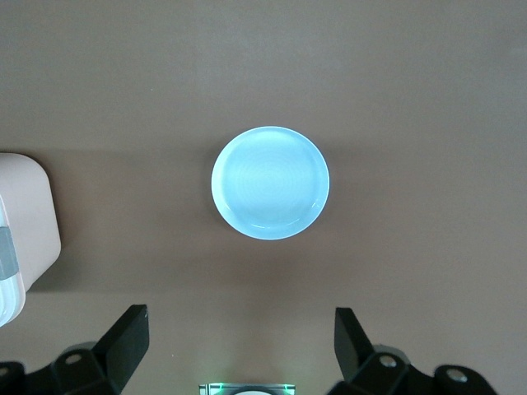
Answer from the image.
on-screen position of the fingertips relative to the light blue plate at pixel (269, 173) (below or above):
below
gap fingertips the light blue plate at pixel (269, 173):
14 inches
